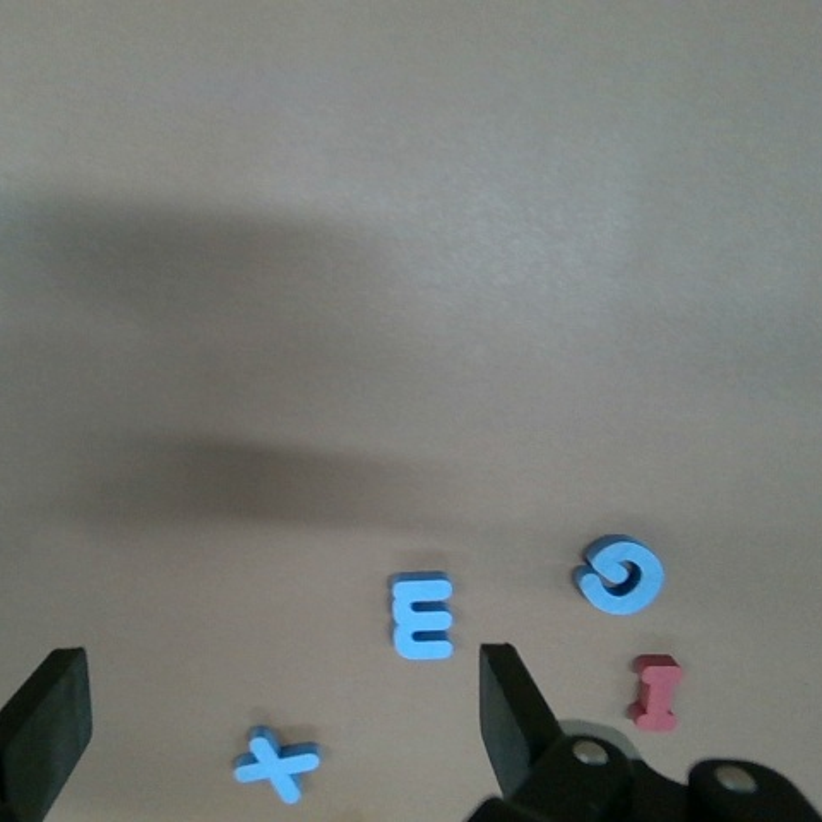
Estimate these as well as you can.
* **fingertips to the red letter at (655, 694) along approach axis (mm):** 105
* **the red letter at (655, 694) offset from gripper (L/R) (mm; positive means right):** +149
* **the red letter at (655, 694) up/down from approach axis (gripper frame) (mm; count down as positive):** +72
